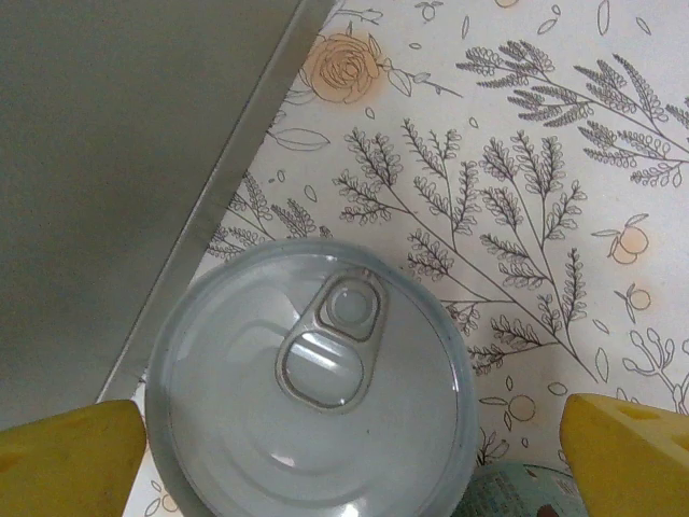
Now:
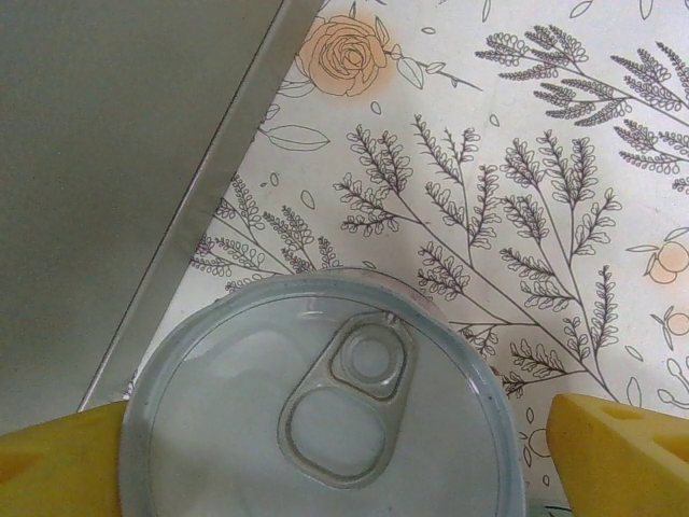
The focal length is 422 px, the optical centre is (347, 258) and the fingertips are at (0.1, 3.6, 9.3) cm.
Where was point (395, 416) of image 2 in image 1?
[372, 352]
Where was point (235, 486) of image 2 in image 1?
[240, 415]
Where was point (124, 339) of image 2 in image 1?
[146, 320]
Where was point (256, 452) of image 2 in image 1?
[257, 386]
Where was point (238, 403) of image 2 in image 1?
[243, 346]
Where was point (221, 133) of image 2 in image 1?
[234, 135]
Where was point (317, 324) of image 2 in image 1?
[307, 280]
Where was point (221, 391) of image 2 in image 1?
[228, 338]
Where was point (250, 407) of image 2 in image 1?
[252, 349]
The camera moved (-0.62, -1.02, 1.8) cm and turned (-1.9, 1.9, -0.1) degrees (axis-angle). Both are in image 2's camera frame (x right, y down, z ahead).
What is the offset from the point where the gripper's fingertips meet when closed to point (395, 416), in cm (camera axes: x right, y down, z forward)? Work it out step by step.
Match in image 1: (372, 352)
Lens distortion: small
Corrected for the turn = (372, 352) rotated by (1.9, -1.9, 0.1) degrees = (358, 337)
Disparity in y = 337 - 416 = -79 px
Pixels from centre = 337 - 258 = 79 px
Depth = (focal length * move down - pixels from centre * move ahead) / disparity = (422 * (-1.02) - 79 * 1.8) / (-79) = (-430.44 - 142.2) / (-79) = -572.64 / (-79) = 7.2 cm
Right of the camera = (x - centre x) * depth / focal length = (395 - 347) * 7.2 / 422 = 0.8 cm
Down from the camera = (y - centre y) * depth / focal length = (416 - 258) * 7.2 / 422 = 2.7 cm
Offset = (right, down, depth) - fingertips = (0.8, 2.7, 7.2) - (0.1, 3.6, 9.3) = (0.7, -0.9, -2.1) cm
Would the fingertips close on that exact spot? maybe
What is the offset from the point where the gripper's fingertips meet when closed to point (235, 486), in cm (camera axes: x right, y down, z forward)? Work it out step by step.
Match in image 1: (240, 415)
Lens distortion: small
Corrected for the turn = (240, 415) rotated by (1.9, -1.9, 0.1) degrees = (226, 400)
Disparity in y = 400 - 486 = -86 px
Pixels from centre = 400 - 258 = 142 px
Depth = (focal length * move down - pixels from centre * move ahead) / disparity = (422 * (-1.02) - 142 * 1.8) / (-86) = (-430.44 - 255.6) / (-86) = -686.04 / (-86) = 8.0 cm
Right of the camera = (x - centre x) * depth / focal length = (235 - 347) * 8.0 / 422 = -2.1 cm
Down from the camera = (y - centre y) * depth / focal length = (486 - 258) * 8.0 / 422 = 4.3 cm
Offset = (right, down, depth) - fingertips = (-2.1, 4.3, 8.0) - (0.1, 3.6, 9.3) = (-2.2, 0.7, -1.3) cm
Would the fingertips close on that exact spot? maybe
